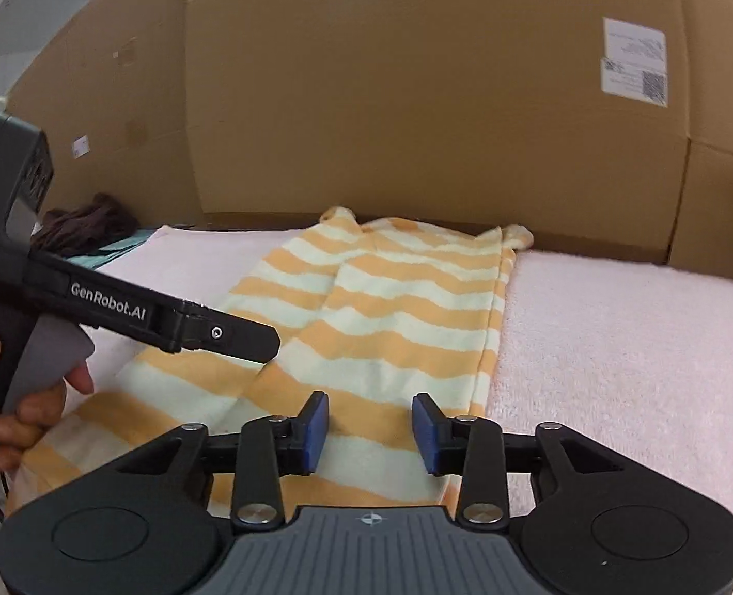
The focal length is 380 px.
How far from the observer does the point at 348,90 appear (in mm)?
389

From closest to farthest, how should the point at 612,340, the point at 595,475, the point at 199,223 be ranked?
the point at 595,475 → the point at 612,340 → the point at 199,223

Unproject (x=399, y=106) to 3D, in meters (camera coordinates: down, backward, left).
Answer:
(-0.207, -0.380, -0.035)

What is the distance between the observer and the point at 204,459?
0.078 metres

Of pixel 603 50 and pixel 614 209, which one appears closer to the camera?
pixel 603 50

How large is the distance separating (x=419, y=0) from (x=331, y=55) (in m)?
0.119

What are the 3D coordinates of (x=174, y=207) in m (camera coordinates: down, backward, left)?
(-0.153, -0.578, 0.321)

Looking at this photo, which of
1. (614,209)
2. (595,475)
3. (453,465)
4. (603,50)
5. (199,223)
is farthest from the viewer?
(199,223)

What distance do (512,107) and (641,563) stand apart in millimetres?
401

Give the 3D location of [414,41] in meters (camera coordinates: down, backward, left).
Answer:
(-0.272, -0.340, -0.049)

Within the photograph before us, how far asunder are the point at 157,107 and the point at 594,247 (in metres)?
0.666

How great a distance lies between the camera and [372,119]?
1.301 ft

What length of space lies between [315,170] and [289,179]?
40 mm

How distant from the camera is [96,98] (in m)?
0.540

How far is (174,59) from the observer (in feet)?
1.508

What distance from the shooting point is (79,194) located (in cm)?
65.8

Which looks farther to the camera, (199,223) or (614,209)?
(199,223)

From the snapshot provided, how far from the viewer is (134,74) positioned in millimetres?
494

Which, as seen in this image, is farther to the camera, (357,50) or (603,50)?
(357,50)

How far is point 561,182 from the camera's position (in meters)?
0.360

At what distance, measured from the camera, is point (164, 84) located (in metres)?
0.486

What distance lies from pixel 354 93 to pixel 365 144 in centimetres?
6.1

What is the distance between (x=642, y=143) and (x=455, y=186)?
0.220 metres
